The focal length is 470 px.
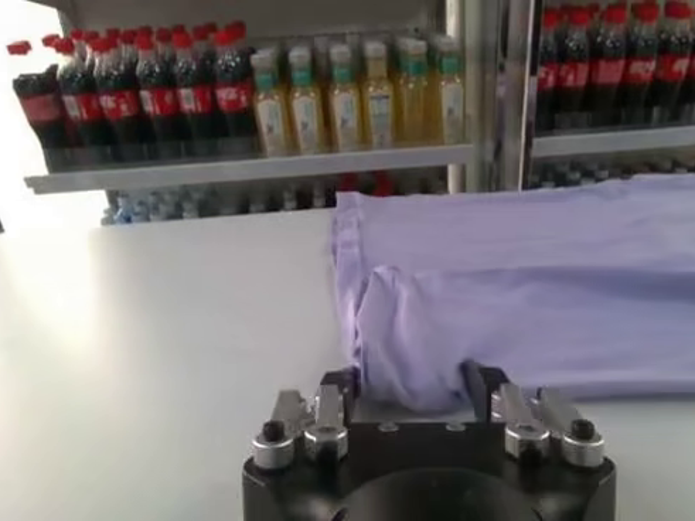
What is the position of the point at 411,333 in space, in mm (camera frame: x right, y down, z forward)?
(34, 39, 247)

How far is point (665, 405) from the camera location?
20.1 cm

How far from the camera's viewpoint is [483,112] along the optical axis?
907 mm

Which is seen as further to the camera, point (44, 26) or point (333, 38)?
point (44, 26)

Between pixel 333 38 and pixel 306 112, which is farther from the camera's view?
pixel 333 38

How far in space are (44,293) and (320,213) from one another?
22.2 cm

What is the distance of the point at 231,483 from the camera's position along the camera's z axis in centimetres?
18.8

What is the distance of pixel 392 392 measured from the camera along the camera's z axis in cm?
24.2

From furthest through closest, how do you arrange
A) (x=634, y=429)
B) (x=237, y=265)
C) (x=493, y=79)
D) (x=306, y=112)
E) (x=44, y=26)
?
(x=44, y=26), (x=306, y=112), (x=493, y=79), (x=237, y=265), (x=634, y=429)

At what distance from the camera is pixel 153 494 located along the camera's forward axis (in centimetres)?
18.7

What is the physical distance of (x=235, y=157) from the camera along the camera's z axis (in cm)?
95.7

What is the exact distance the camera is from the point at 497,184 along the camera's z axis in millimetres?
906

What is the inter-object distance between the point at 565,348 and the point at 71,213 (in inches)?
53.19

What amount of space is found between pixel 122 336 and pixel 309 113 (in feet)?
2.380

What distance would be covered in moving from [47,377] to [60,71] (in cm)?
85.6

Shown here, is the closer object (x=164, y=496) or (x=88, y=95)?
(x=164, y=496)

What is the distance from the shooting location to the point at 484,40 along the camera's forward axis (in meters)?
0.857

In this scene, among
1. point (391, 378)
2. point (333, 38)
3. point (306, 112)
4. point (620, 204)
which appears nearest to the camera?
point (391, 378)

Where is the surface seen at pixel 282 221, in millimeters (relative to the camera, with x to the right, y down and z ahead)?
(-58, -35, 428)

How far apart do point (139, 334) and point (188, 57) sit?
761 millimetres

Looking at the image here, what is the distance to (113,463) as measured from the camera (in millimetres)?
203

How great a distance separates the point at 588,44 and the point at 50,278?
99.1 cm

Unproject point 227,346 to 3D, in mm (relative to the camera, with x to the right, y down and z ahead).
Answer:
(-68, 49, 271)
